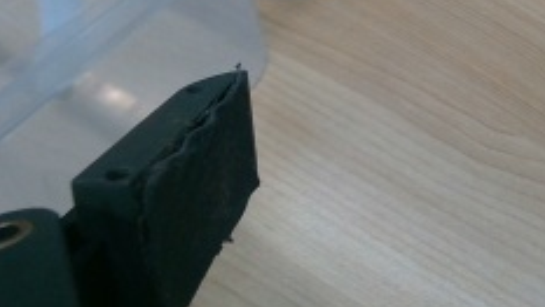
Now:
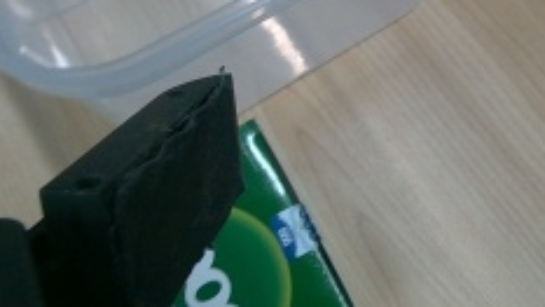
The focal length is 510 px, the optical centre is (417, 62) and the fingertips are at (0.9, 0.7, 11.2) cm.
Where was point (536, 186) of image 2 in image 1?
[456, 214]
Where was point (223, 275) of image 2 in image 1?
out of view
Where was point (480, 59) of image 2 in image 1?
[350, 102]
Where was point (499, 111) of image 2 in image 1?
[388, 148]
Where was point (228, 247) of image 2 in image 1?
out of view
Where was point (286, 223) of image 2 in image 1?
out of view
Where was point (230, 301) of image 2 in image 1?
out of view
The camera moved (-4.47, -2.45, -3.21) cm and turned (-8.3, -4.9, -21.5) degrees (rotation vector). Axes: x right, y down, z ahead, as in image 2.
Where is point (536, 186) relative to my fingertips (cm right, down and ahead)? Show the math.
Same point in image 1: (456, 214)
Lens distortion: small
With the camera's turn undone = (456, 214) rotated by (8.3, 4.9, 21.5) degrees = (454, 150)
Parallax in x = 454 - 536 = -82 px
Pixels from centre = 454 - 417 = 37 px
Depth = (focal length * move right - pixels from centre * move ahead) / parallax = (510 * (-4.47) - 37 * (-3.21)) / (-82) = (-2279.7 - (-118.77)) / (-82) = -2160.93 / (-82) = 26.4 cm
Right of the camera = (x - centre x) * depth / focal length = (536 - 417) * 26.4 / 510 = 6.2 cm
Down from the camera = (y - centre y) * depth / focal length = (186 - 62) * 26.4 / 510 = 6.4 cm
From the fingertips = (right, down, depth) - fingertips = (6.2, 6.4, 26.4) - (0.9, 0.7, 11.2) = (5.3, 5.7, 15.2) cm
Between the fingers? no
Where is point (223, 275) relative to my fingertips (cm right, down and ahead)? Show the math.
Same point in image 1: out of view, so can't triangulate
Estimated depth: about 15.3 cm
Right of the camera = (x - centre x) * depth / focal length = (223 - 417) * 15.3 / 510 = -5.8 cm
Down from the camera = (y - centre y) * depth / focal length = (275 - 62) * 15.3 / 510 = 6.4 cm
From the fingertips = (right, down, depth) - fingertips = (-5.8, 6.4, 15.3) - (0.9, 0.7, 11.2) = (-6.7, 5.7, 4.1) cm
Between the fingers? no
